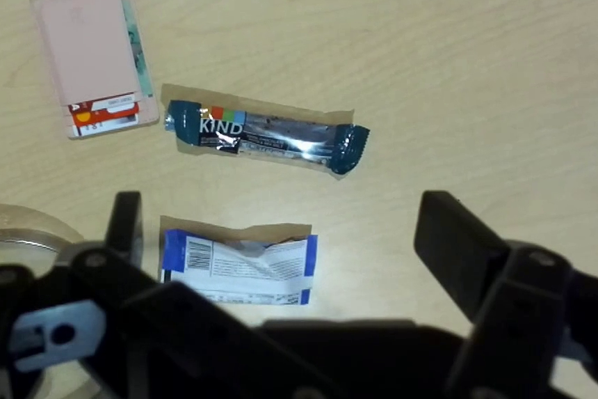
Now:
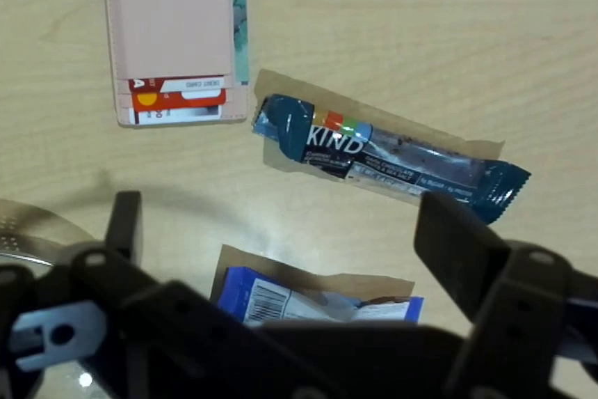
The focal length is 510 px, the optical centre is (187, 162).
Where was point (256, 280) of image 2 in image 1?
[187, 238]
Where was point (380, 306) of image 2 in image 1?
[282, 244]
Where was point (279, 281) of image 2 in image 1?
[206, 237]
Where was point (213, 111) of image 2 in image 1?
[132, 118]
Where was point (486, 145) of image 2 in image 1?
[341, 114]
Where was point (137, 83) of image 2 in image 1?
[74, 107]
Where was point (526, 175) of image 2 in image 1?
[367, 131]
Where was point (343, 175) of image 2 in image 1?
[235, 151]
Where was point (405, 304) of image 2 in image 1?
[304, 241]
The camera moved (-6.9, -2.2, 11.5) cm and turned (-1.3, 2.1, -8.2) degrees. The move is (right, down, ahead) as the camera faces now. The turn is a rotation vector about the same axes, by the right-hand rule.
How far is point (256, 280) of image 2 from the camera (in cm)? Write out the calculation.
Same point in image 1: (187, 238)
Lens distortion: small
Corrected for the turn = (187, 238) rotated by (1.3, -2.1, 8.2) degrees = (158, 224)
Disparity in x = 158 - 256 = -98 px
Pixels from centre = 158 - 187 = -29 px
Depth = (focal length × move right - pixels from centre × move ahead) / disparity = (510 × (-6.9) - (-29) × 11.5) / (-98) = (-3519 - (-333.5)) / (-98) = -3185.5 / (-98) = 32.5 cm
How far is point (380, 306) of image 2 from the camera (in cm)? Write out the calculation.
Same point in image 1: (282, 244)
Lens distortion: small
Corrected for the turn = (282, 244) rotated by (1.3, -2.1, 8.2) degrees = (251, 243)
Disparity in x = 251 - 380 = -129 px
Pixels from centre = 251 - 187 = 64 px
Depth = (focal length × move right - pixels from centre × move ahead) / disparity = (510 × (-6.9) - 64 × 11.5) / (-129) = (-3519 - 736) / (-129) = -4255 / (-129) = 33.0 cm
